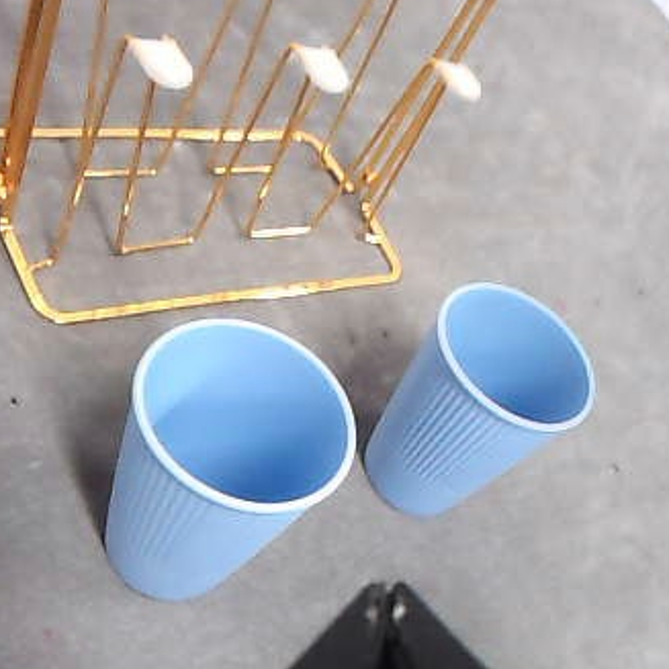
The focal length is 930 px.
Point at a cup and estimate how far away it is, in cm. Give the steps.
Location: (240, 434)
Opposite edges: (107, 527), (317, 357)
Span in the image = √((317 − 107)² + (527 − 357)²) = 270 px
Actual span ≈ 10.8 cm
Distance from the camera = focal length × actual span / span in the image = 930 × 10.8 / 270 = 37.2 cm
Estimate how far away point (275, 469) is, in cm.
39.5
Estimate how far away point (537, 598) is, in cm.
48.8
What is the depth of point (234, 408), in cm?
38.7
